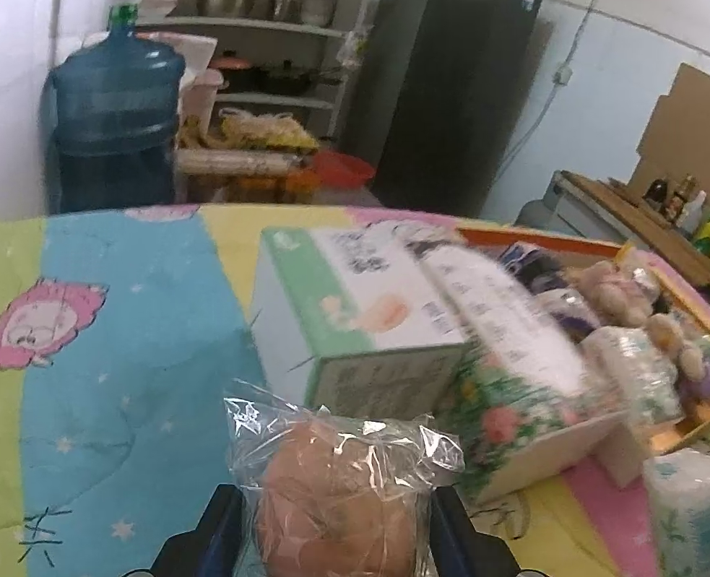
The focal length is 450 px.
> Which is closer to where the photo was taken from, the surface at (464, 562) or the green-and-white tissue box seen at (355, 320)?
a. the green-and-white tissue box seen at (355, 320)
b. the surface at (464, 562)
b
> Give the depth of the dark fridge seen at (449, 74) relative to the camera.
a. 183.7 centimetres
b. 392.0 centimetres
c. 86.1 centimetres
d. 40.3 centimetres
a
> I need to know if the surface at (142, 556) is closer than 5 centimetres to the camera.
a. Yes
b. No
b
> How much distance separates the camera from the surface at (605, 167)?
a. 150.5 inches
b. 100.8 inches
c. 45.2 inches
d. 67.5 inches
d
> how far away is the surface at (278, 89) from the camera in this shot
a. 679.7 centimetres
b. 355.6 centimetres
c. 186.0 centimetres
c
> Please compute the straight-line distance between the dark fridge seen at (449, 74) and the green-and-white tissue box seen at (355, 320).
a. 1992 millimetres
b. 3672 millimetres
a
